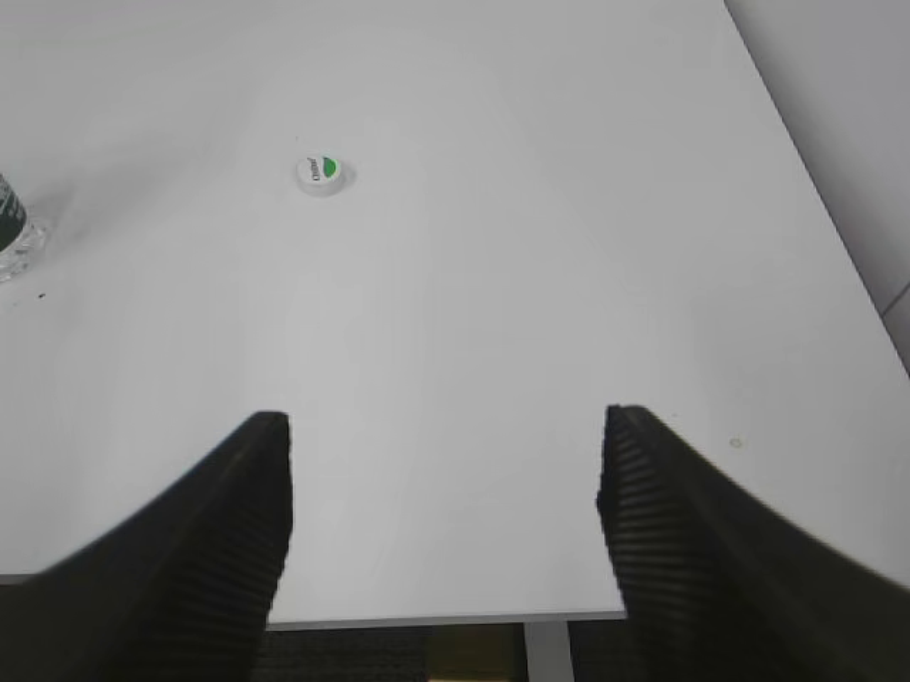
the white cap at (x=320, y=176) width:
3.1 cm
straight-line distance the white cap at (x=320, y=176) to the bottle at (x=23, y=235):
18.5 cm
